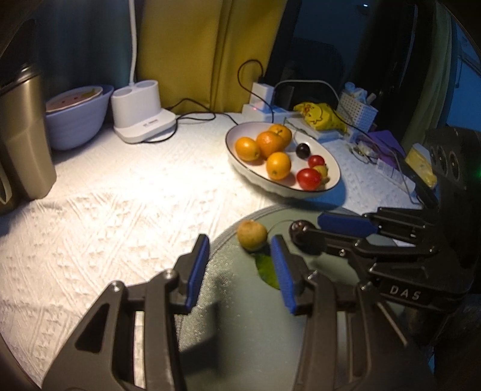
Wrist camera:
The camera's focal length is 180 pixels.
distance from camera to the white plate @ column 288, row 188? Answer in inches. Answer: 7.6 in.
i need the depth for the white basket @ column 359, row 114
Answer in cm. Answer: 39.7 cm.
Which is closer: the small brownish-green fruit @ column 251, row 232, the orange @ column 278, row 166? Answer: The small brownish-green fruit.
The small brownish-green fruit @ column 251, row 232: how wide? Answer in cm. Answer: 2.7 cm.
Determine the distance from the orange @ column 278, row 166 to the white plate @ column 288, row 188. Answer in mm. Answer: 39 mm.
